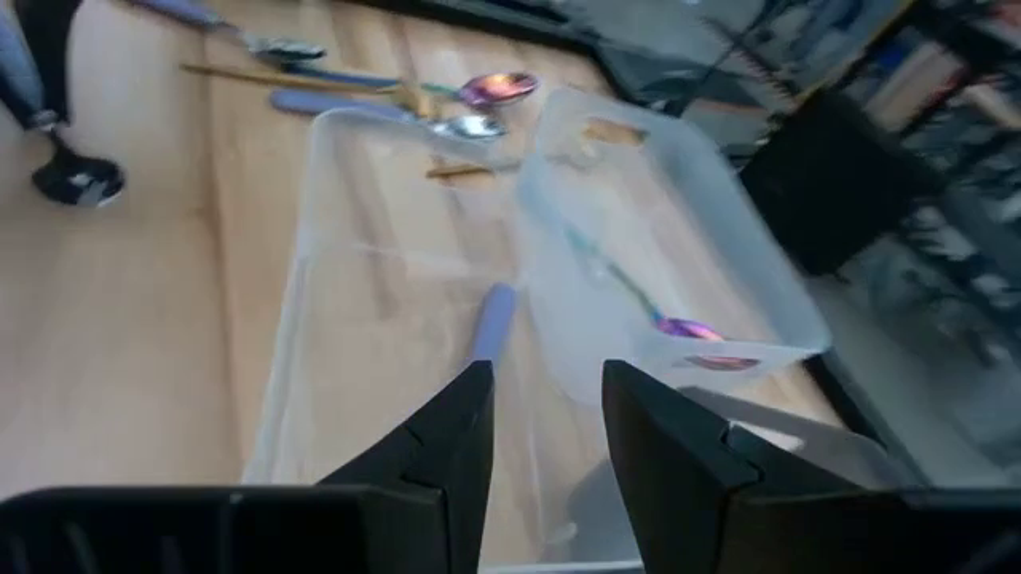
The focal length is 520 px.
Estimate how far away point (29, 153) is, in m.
0.251
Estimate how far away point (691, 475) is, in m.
0.069
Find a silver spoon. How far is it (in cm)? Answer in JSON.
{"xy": [473, 126], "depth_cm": 40.4}
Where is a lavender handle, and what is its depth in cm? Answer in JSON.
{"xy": [501, 297], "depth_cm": 31.0}
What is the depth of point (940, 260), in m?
2.280
